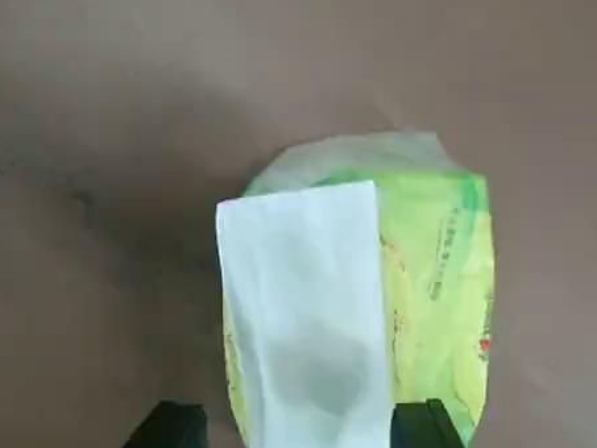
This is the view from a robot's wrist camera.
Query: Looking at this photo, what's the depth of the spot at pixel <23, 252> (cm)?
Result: 20.3 centimeters
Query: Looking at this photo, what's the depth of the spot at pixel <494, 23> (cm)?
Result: 22.0 centimeters
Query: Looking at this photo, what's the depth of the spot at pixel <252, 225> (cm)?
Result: 15.9 centimeters
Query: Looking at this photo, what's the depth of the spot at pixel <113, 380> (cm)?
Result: 22.0 centimeters
